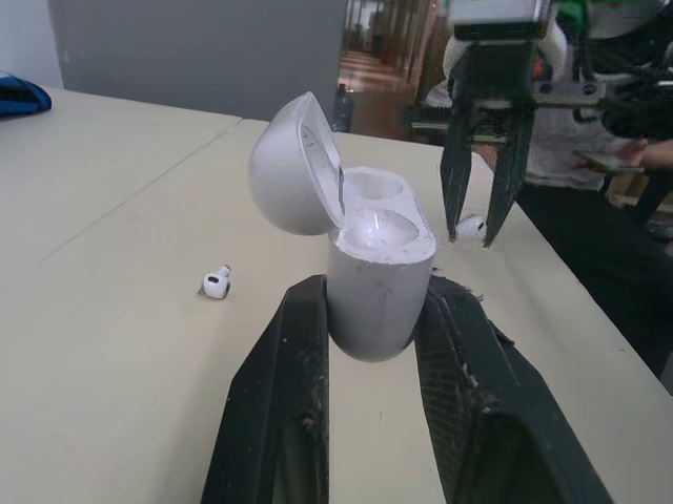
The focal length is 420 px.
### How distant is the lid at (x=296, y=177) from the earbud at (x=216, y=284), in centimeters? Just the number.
19.9

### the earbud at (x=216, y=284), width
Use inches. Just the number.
0.6

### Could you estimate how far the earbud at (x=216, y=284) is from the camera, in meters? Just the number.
0.255

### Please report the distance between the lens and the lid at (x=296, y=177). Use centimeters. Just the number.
7.0

